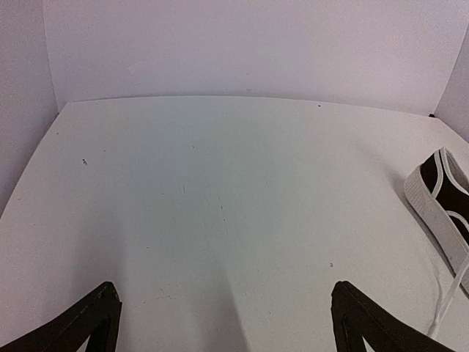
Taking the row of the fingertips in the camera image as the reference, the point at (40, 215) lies above it.
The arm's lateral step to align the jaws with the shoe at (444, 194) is 27.5cm to the right.
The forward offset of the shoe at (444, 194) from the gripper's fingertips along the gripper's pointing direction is 13.7cm.
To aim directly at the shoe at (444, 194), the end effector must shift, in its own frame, down.
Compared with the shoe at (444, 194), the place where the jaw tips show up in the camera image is lower.
